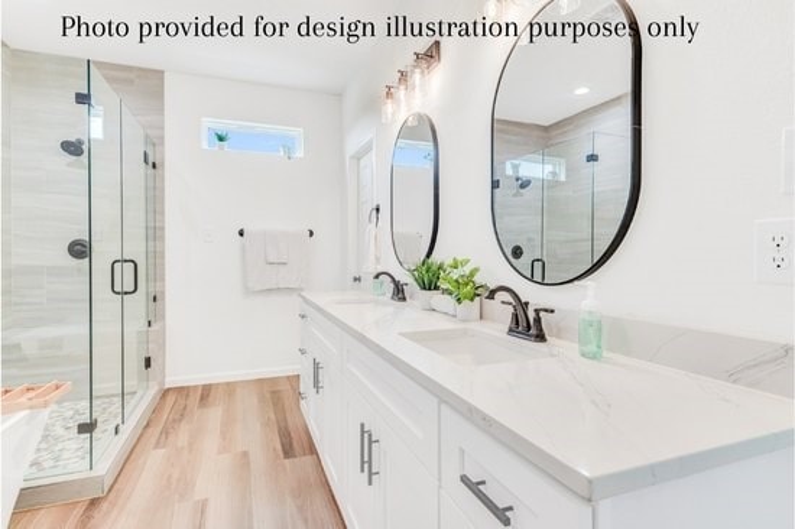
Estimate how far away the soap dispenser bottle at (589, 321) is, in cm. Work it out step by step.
Opposite edges: (590, 281), (590, 359)
Real span ≈ 19.0 cm
Apparent span = 359 - 281 = 78 px
Focal length ≈ 410 px
Depth = focal length * real span / apparent span = 410 * 19.0 / 78 = 99.9 cm
